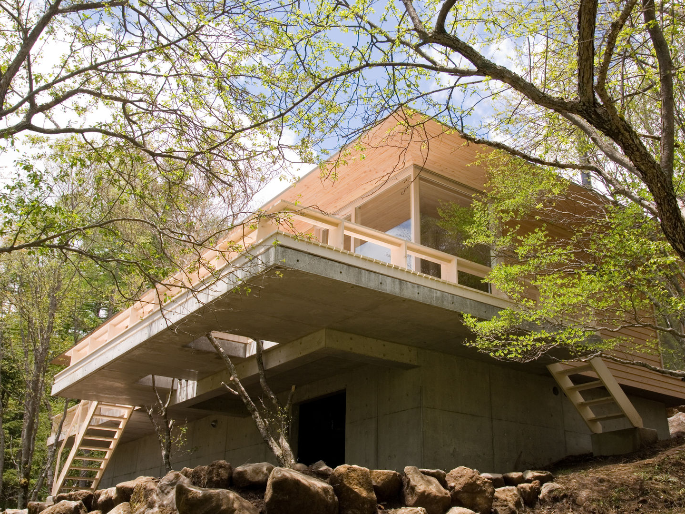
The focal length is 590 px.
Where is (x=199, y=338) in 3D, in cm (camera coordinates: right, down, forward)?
(-239, 135, 998)

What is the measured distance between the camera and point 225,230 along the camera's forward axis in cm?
617

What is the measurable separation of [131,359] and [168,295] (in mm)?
4804

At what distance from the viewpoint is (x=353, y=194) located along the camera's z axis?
11.5 m

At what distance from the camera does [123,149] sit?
688 centimetres

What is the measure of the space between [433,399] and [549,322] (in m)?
2.29

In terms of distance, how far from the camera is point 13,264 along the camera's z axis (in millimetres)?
14879

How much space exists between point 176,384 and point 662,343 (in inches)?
420

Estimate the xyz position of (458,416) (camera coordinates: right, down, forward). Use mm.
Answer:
(1959, 2689, 10009)

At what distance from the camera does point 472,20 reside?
239 inches

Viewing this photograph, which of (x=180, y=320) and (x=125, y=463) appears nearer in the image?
(x=180, y=320)

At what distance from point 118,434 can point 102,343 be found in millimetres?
4002

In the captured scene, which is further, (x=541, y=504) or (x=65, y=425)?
(x=65, y=425)

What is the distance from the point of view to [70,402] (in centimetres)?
2521

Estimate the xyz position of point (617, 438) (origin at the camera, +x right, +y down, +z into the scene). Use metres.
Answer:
(4.59, 3.02, 9.81)

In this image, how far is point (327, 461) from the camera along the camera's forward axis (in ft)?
40.2

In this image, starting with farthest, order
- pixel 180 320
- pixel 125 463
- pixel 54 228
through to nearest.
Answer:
pixel 125 463, pixel 180 320, pixel 54 228

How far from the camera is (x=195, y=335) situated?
31.6ft

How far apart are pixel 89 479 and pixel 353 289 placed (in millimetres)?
10941

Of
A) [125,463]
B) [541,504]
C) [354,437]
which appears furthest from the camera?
[125,463]

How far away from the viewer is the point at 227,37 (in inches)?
287

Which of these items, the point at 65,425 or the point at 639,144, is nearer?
the point at 639,144

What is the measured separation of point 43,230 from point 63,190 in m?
10.2
